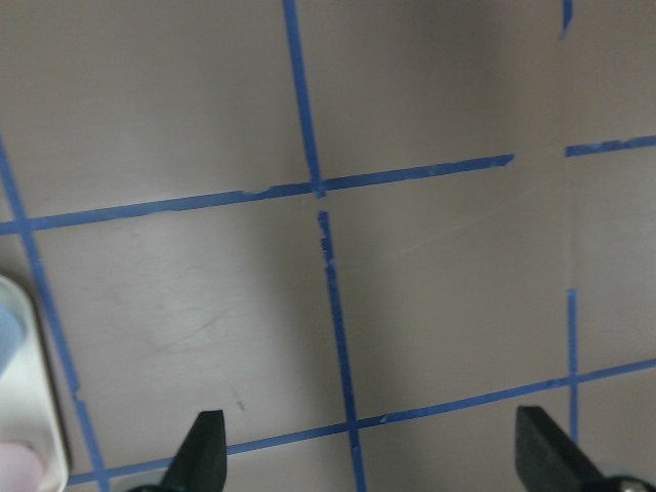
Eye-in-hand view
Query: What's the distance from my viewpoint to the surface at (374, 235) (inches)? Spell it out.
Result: seventeen inches
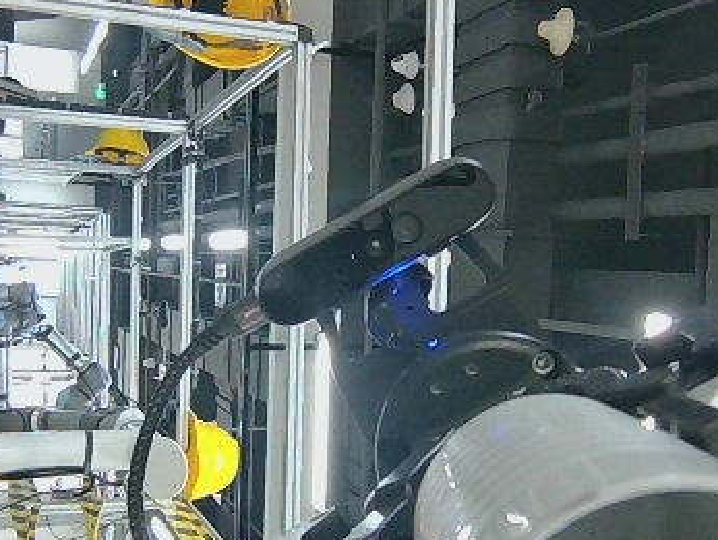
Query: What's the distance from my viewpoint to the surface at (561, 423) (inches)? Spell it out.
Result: seven inches
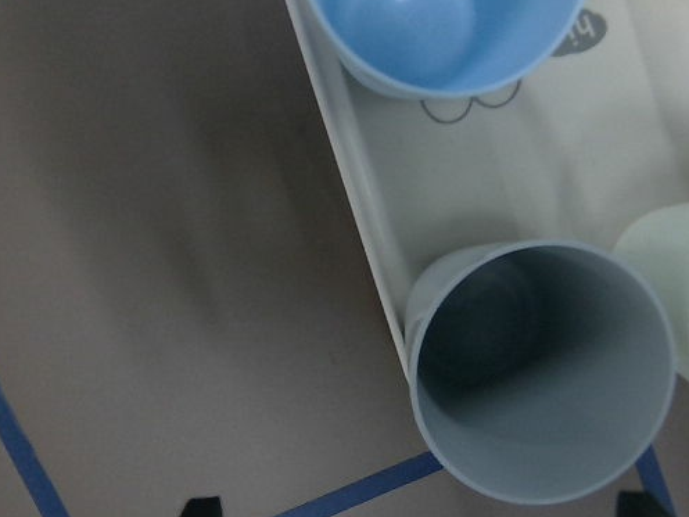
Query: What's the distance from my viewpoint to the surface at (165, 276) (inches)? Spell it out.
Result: ten inches
